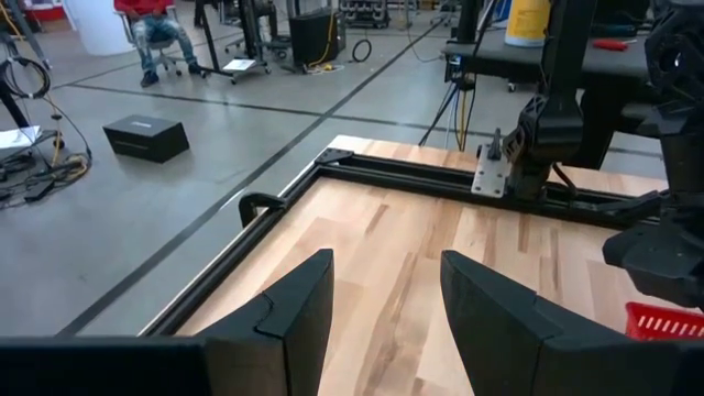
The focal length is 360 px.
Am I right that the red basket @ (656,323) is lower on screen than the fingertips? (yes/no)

Yes.

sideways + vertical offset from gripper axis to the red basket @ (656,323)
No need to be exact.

Right: 29 cm, then down: 18 cm.

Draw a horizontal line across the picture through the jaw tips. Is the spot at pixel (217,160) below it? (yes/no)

No.

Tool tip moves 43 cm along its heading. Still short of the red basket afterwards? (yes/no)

No.

